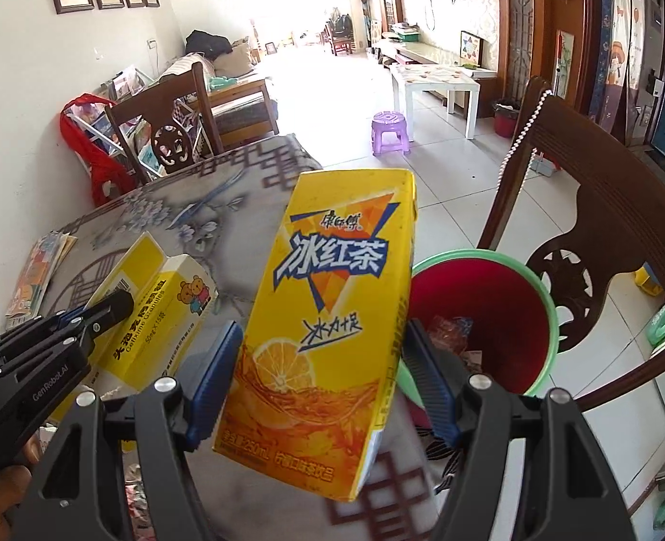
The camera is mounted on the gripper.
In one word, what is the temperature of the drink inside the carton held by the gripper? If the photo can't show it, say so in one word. Unknown
How far is the spot at pixel [195, 24] away from the yellow iced tea carton located at [325, 332]? Reply in plain English. Estimated: 3888 millimeters.
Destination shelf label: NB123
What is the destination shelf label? The destination shelf label is NB123.
What distance is the yellow iced tea carton located at [325, 332] from the camera at? Reply in plain English. Roughly 102 millimeters.
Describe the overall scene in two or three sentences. A gripper holds a yellow drink carton above a patterned table in a bright, tiled room. Dark wooden chairs stand by the table, and a bin with a green rim is on the right. Farther back there are a small stool, a white table and various household items.
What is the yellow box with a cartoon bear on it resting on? The box with the cartoon bear is on the patterned table.
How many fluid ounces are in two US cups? 16 fluid ounces
